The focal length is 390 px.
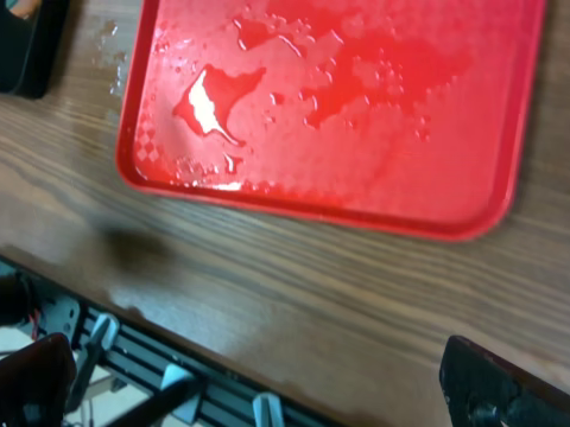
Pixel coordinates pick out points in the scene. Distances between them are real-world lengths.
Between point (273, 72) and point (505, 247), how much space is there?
0.274m

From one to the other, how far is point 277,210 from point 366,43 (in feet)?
0.608

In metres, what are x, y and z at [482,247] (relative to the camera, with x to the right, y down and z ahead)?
(0.169, 0.029, 0.342)

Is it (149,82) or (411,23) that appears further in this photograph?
(149,82)

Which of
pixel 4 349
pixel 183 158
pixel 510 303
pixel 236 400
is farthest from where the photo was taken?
pixel 4 349

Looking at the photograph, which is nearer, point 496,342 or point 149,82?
point 496,342

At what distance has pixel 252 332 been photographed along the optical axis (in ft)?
1.288

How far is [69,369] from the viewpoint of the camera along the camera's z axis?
0.300 feet

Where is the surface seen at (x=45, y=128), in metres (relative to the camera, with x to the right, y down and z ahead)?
(-0.322, -0.115, 0.493)

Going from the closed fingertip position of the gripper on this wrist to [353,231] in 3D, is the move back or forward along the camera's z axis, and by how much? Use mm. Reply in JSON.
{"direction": "forward", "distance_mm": 278}

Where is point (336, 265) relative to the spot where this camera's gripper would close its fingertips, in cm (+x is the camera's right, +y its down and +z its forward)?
(5.6, 1.5, 28.0)

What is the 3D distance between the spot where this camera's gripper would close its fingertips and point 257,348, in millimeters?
313

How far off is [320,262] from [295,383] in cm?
12.0

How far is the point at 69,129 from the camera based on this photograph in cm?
48.2

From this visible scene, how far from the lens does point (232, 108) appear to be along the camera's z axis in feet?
1.365

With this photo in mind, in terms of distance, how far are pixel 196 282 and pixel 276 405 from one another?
146 mm

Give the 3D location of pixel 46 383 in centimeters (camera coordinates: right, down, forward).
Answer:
(-5.2, 3.7, 8.0)

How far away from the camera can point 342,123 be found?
38.2cm

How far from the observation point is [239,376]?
1.267ft

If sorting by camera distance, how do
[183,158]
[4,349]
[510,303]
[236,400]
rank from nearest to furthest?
[510,303], [236,400], [183,158], [4,349]

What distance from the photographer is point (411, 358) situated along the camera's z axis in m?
0.350

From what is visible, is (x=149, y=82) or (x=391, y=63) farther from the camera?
(x=149, y=82)

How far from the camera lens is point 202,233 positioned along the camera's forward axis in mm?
417

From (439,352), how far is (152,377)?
0.286 meters

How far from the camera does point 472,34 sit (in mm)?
356

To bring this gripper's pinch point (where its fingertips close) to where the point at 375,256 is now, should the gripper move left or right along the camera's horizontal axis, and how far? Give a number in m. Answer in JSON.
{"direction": "right", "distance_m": 0.091}

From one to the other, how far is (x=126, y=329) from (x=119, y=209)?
14.0 cm
